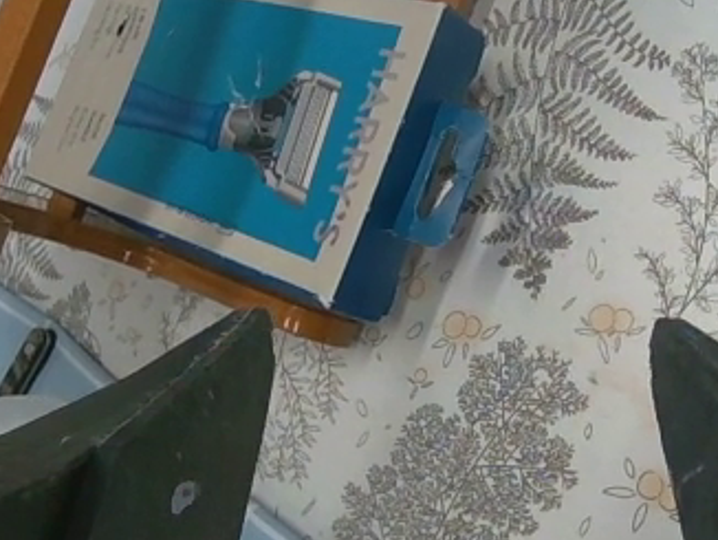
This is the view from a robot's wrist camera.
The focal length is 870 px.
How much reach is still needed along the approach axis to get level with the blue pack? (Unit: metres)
0.158
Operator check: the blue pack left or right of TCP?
left
